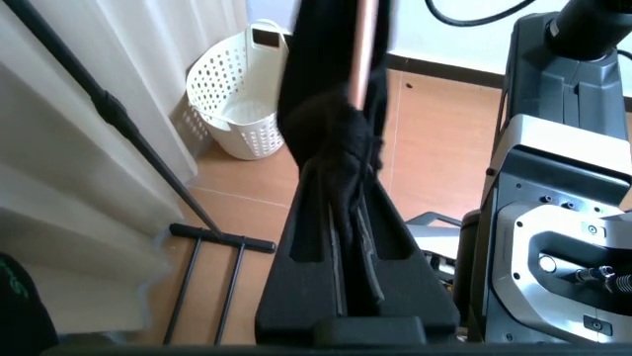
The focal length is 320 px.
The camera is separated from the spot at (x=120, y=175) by 809 millimetres.
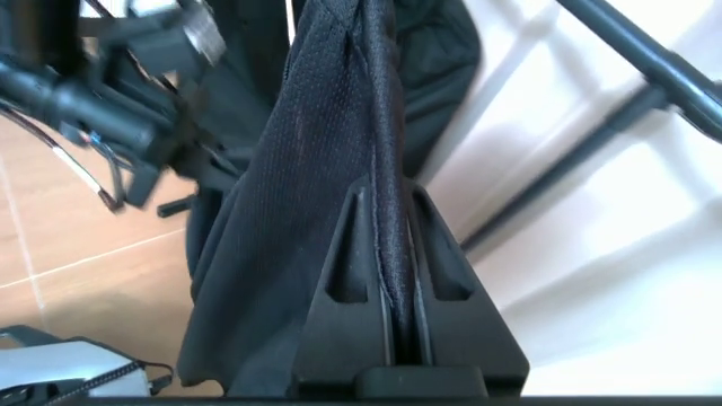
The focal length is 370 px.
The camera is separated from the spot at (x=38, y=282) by 952 millimetres.
